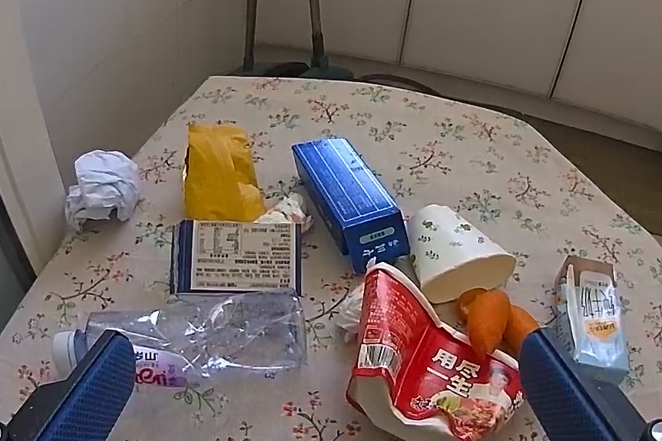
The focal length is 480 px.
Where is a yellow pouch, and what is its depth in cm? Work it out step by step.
Position in the image: (220, 183)
Opposite edges: (187, 172), (255, 173)
Size in pixels = √((255 − 187)² + (173 − 172)²) = 68 px
Actual size ≈ 6.4 cm
Depth = focal length × actual size / size in pixels = 480 × 6.4 / 68 = 45.2 cm
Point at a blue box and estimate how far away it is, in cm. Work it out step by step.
Position in the image: (357, 207)
Opposite edges: (320, 216), (381, 183)
Size in pixels = √((381 − 320)² + (216 − 183)²) = 69 px
Actual size ≈ 6.2 cm
Depth = focal length × actual size / size in pixels = 480 × 6.2 / 69 = 43.1 cm
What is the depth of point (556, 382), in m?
0.088
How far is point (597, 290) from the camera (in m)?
0.363
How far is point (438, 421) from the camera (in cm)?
25.5
